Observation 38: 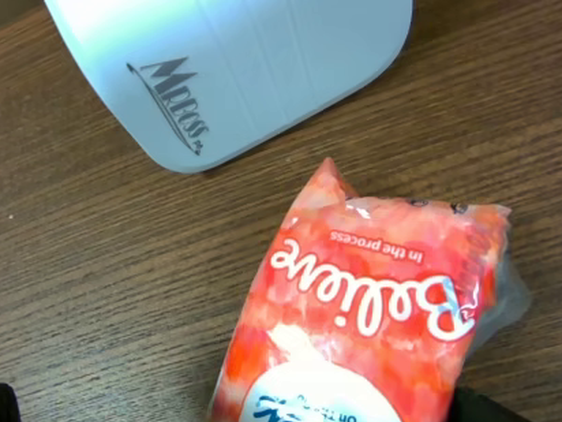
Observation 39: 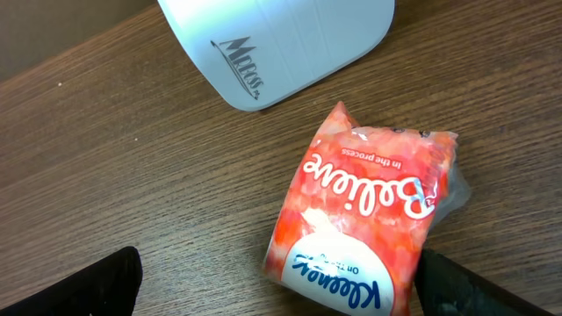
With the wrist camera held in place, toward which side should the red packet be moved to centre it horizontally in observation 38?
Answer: left
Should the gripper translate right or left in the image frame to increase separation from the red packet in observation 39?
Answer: left
